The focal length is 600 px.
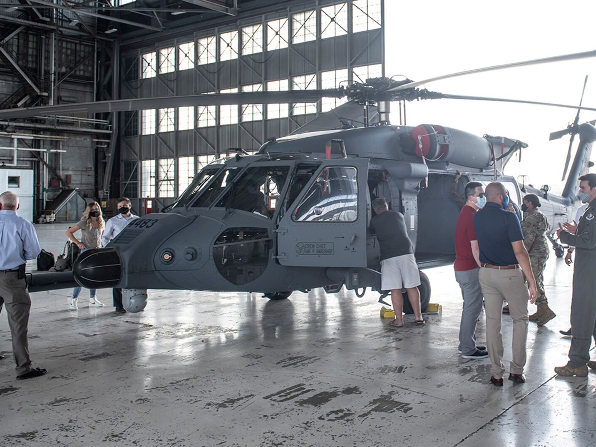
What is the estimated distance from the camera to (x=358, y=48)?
27.0m

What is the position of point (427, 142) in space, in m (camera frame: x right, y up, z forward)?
(1.80, 1.13, 8.33)

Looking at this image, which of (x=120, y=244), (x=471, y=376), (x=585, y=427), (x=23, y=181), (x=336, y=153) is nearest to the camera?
(x=585, y=427)

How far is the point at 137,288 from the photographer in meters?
6.36

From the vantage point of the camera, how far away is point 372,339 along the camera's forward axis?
678 centimetres

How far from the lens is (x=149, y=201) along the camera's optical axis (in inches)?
1314

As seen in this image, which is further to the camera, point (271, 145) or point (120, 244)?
point (271, 145)

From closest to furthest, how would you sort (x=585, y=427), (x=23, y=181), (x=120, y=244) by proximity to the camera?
1. (x=585, y=427)
2. (x=120, y=244)
3. (x=23, y=181)

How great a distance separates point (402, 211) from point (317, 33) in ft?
72.4

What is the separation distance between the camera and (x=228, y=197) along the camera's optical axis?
702 cm

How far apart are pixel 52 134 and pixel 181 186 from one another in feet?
26.4

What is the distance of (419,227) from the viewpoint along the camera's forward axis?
32.6 feet

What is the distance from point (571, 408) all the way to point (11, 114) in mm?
5928

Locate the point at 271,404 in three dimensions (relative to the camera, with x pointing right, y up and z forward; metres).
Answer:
(-0.20, -1.40, 4.64)

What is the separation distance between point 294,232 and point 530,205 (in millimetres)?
3123

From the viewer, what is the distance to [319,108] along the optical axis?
1096 inches

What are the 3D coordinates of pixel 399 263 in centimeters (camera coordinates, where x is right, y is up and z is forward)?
(123, -48, 721)

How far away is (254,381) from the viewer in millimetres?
5237

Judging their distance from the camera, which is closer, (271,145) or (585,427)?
(585,427)

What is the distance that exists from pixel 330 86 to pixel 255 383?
80.6 ft

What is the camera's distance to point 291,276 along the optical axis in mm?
7000

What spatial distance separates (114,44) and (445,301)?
31.7 m
